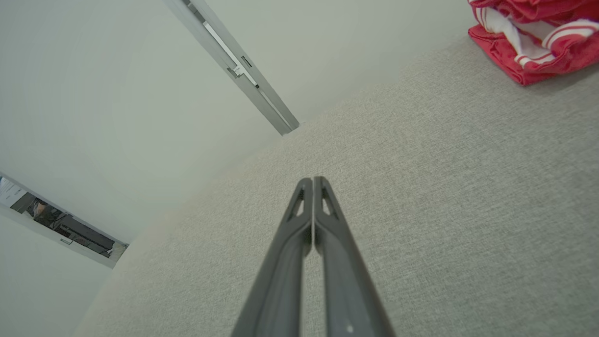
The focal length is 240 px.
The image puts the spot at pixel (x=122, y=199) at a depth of 998 millimeters.
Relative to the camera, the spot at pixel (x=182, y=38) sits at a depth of 645 millimeters.
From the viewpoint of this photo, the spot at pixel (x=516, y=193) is 156 millimeters away.
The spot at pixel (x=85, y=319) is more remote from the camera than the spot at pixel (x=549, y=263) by 355 millimeters.
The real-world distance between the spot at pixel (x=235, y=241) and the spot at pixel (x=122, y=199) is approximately 940 millimeters.
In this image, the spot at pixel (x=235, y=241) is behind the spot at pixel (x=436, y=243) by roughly 144 millimeters.
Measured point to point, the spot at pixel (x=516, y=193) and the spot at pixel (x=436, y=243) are 63 millimeters apart.
